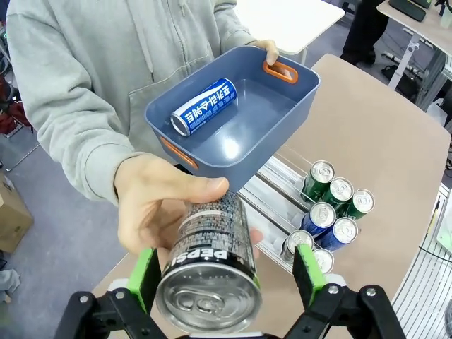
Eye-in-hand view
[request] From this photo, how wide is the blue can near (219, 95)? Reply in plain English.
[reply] 1.8 inches, roughly.
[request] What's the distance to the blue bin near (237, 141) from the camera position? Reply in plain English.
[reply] I'd estimate 17.9 inches.
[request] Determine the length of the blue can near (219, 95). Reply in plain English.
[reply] It's about 5.4 inches long.
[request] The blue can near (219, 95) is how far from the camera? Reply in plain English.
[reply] Depth: 17.8 inches.
